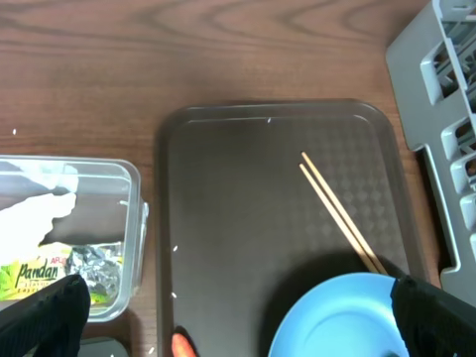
Suppose I mirror this picture across its horizontal axis. Would the wrapper seen at (x=33, y=278) then appear on the left or right?
Options: left | right

left

In the camera's view, shifting the gripper which way, left or right, would widen the sideways gap to the wrapper seen at (x=33, y=278)?
Options: right | left

right

